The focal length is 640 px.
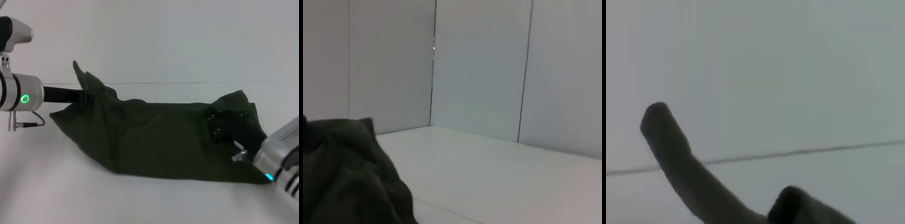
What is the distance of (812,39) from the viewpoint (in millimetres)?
522

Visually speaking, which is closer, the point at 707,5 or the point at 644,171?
the point at 644,171

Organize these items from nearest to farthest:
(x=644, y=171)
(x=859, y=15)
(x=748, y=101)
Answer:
(x=644, y=171) < (x=748, y=101) < (x=859, y=15)

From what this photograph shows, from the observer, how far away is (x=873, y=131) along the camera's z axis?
0.466 metres

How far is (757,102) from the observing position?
0.448 metres

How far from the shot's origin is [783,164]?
41.5 cm

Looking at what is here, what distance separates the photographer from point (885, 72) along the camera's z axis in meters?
0.520

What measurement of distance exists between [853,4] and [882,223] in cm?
24.3

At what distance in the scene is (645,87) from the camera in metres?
0.425

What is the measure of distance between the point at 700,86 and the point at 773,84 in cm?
5.7

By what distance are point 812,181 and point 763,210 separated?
0.147 ft

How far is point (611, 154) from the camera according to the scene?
38.0cm

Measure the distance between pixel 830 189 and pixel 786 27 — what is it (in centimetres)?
16.4

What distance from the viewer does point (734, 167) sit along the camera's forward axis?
1.314 feet

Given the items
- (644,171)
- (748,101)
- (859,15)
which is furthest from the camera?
(859,15)

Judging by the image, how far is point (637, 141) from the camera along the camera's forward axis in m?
0.392

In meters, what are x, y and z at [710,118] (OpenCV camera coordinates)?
(-0.029, 0.004, 0.424)

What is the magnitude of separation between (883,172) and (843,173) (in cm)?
3.2

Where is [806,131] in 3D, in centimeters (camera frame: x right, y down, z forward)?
(3.5, 1.3, 44.3)

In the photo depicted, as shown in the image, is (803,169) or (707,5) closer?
(803,169)

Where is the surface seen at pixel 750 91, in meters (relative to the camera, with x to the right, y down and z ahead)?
(-0.003, -0.014, 0.454)

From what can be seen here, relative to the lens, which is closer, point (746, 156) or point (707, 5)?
point (746, 156)

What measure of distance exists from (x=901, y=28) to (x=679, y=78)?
0.235 m
